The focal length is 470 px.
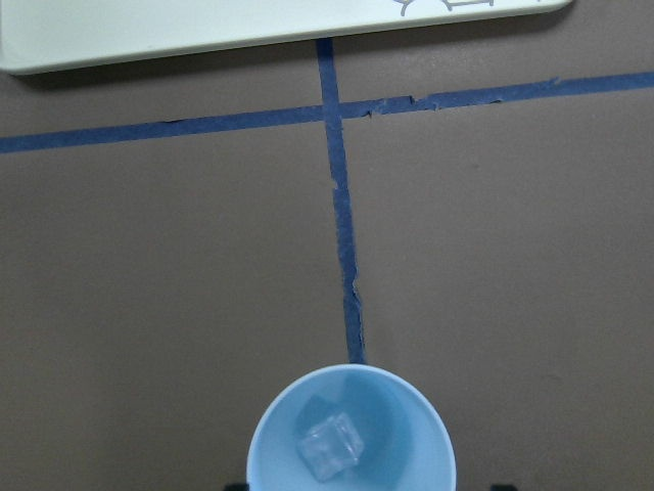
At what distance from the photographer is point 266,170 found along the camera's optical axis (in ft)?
0.904

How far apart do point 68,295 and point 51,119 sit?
0.106 m

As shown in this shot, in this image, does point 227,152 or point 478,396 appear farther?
point 227,152

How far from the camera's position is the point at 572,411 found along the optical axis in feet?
0.835

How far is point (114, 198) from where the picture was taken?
10.81 inches

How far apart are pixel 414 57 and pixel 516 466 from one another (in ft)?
0.780

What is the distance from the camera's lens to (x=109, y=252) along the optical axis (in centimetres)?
27.0

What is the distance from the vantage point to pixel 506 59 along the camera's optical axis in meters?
0.283

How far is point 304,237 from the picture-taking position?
0.270 metres

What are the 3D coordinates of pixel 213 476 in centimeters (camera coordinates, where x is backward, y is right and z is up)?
(-25.2, -6.2, -12.4)

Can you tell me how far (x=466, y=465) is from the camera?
25.1cm

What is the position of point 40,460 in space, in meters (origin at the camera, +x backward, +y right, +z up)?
(-0.255, -0.156, -0.118)

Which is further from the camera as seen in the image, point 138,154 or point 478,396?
point 138,154

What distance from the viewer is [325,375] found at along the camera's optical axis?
18.6 centimetres

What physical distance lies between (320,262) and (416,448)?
108mm

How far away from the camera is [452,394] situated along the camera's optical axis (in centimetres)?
25.7

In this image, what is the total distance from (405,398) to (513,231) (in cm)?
12.4

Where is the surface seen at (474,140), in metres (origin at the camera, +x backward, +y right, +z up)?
(-0.276, 0.086, 0.060)

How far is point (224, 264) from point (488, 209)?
154mm

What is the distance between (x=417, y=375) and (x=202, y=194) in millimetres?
159
